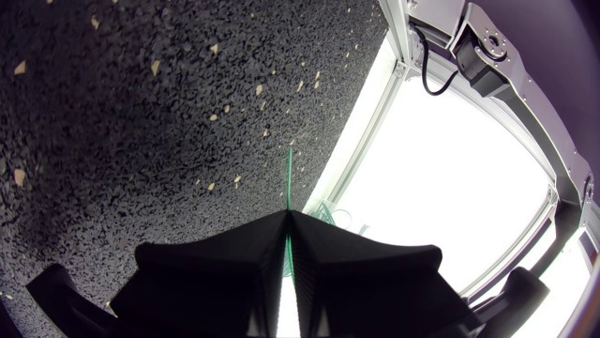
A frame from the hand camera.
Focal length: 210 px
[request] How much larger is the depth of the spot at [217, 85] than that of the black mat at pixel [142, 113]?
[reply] About 22mm.
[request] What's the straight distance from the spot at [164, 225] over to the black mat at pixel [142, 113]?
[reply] About 63mm.
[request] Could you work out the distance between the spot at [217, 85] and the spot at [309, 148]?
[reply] About 148mm.
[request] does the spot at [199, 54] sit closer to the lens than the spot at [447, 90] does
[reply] Yes.
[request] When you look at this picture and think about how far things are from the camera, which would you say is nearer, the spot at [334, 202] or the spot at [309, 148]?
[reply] The spot at [309, 148].
